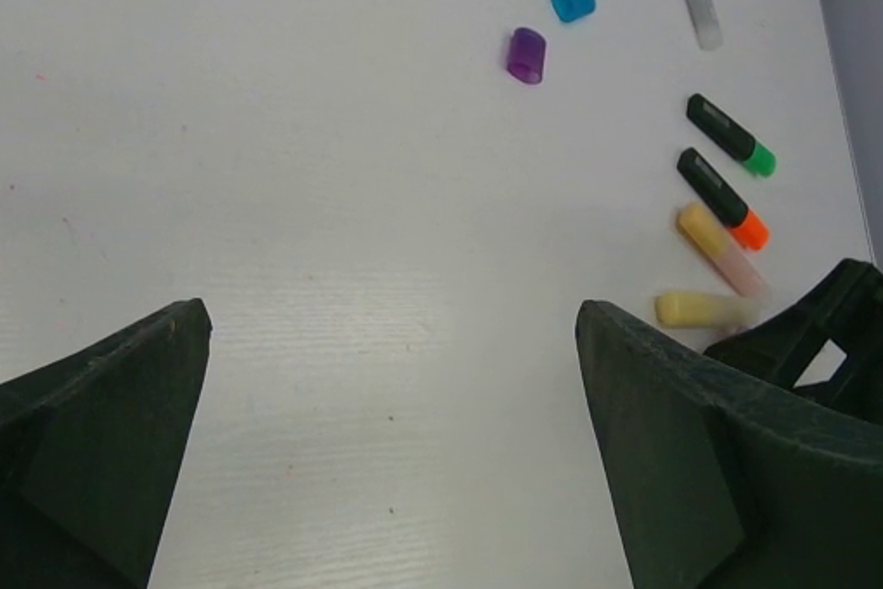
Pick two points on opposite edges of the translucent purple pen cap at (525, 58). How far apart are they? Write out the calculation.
Actual size ≈ 3.5 cm
Opposite edges: (523, 81), (529, 30)
Apparent size = √((529 − 523)² + (81 − 30)²) = 51 px
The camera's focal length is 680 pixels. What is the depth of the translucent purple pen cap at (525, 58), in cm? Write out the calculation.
Depth = focal length × actual size ÷ apparent size = 680 × 3.5 ÷ 51 = 46.7 cm
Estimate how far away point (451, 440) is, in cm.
36.2
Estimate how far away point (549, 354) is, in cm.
41.5
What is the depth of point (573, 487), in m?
0.403
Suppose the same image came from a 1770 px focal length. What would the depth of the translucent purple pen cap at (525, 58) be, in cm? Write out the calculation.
Depth = focal length × actual size ÷ apparent size = 1770 × 3.5 ÷ 51 = 121.5 cm
